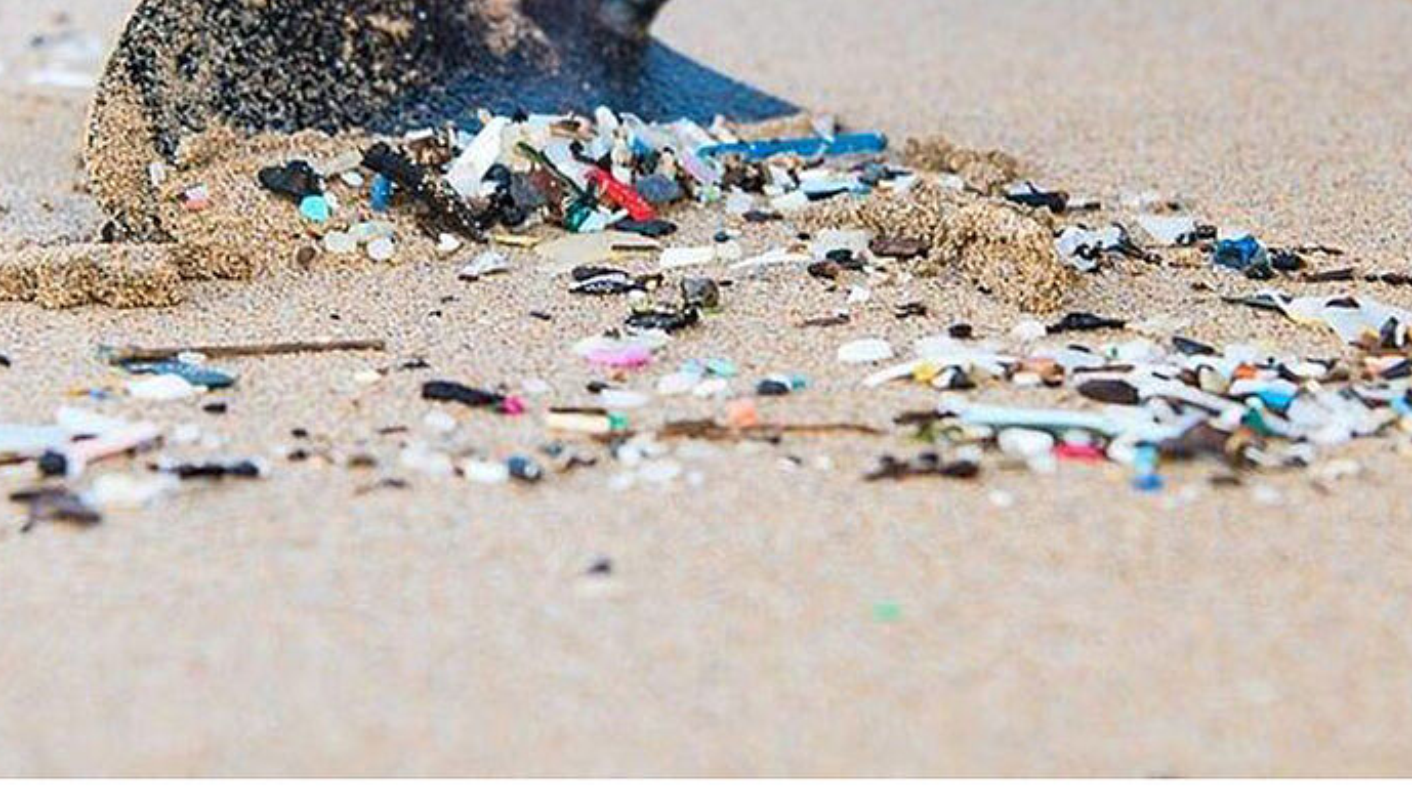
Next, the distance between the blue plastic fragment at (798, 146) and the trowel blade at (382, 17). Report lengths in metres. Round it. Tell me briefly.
~0.08 metres
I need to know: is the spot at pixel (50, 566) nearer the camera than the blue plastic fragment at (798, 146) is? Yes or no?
Yes.
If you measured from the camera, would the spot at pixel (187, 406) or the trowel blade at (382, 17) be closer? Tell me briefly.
The spot at pixel (187, 406), it seems.
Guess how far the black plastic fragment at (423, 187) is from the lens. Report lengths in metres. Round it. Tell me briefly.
Looks like 0.74 metres.
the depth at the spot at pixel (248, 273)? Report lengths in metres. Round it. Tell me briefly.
Estimated at 0.72 metres.
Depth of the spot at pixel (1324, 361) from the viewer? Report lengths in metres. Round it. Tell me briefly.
It's about 0.69 metres away.
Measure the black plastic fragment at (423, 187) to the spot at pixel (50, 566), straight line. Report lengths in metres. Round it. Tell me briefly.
I'd say 0.13 metres.
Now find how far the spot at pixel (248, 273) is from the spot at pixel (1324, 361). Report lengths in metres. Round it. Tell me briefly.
roughly 0.18 metres
